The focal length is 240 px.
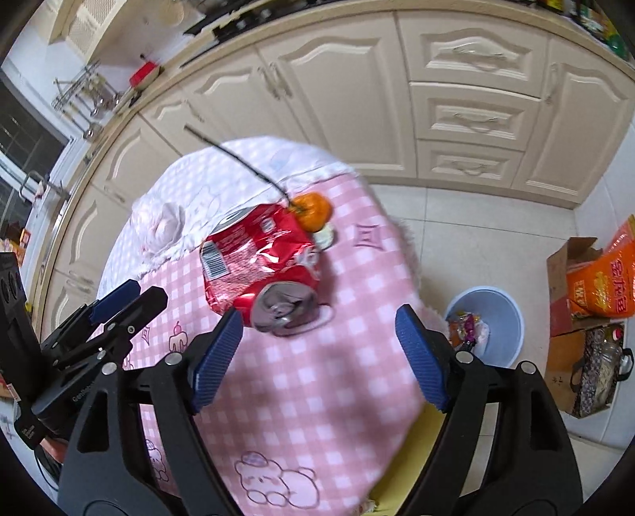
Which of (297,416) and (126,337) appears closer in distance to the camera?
(126,337)

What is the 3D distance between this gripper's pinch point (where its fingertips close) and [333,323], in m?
0.055

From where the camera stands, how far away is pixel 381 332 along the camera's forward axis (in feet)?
0.533

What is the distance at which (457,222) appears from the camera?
87.3 cm

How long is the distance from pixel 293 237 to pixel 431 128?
70.1 cm

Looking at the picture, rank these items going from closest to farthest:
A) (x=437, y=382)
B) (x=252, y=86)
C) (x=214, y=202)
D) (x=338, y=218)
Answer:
(x=437, y=382), (x=338, y=218), (x=214, y=202), (x=252, y=86)

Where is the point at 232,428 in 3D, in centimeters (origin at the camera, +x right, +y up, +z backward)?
(-7.8, -16.6, -16.4)

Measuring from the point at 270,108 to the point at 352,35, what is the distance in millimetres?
417

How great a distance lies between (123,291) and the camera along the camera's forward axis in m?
0.165

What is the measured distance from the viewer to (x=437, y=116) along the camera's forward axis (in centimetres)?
61.0

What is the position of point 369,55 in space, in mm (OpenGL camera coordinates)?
(132, 496, -495)

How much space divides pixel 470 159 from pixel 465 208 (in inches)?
9.25

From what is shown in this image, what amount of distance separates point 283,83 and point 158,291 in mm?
746

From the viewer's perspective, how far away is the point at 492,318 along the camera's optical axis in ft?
2.026

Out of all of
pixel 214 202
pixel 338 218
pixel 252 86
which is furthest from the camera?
pixel 252 86

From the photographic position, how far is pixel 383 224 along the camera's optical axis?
7.85 inches

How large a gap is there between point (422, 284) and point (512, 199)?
572 millimetres

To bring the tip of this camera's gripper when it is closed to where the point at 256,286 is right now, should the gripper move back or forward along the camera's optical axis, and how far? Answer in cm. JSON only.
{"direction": "forward", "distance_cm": 2.5}

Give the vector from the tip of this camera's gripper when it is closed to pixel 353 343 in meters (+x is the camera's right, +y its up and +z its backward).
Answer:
(0.023, -0.036, -0.037)

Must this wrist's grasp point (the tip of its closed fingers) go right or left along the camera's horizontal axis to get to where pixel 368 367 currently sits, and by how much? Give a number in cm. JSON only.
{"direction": "right", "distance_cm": 3.3}

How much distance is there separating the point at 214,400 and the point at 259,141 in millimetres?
317

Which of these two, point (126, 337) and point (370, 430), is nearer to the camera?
point (126, 337)

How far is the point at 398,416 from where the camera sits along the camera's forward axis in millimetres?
132

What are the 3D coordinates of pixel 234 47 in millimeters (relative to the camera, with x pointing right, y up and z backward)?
(-256, 594, -528)

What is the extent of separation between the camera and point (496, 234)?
2.589ft

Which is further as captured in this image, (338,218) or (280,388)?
(338,218)

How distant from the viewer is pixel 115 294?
0.158 meters
